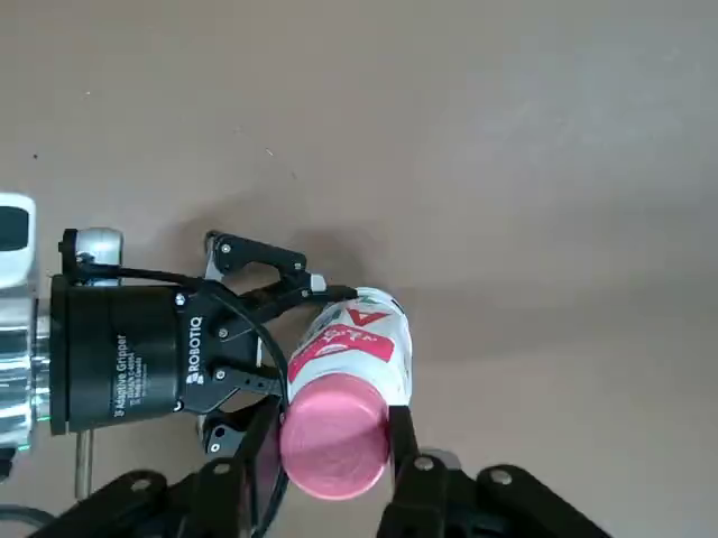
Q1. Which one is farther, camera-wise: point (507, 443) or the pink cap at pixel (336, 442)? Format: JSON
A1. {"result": "point (507, 443)"}

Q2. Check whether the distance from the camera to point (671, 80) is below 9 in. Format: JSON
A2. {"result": false}

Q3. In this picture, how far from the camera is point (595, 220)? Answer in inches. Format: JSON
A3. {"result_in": 12.8}

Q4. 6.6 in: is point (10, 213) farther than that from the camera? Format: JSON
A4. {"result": true}

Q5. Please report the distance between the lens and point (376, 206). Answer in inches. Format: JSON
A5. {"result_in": 13.1}

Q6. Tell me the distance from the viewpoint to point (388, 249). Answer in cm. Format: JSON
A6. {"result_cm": 33.6}

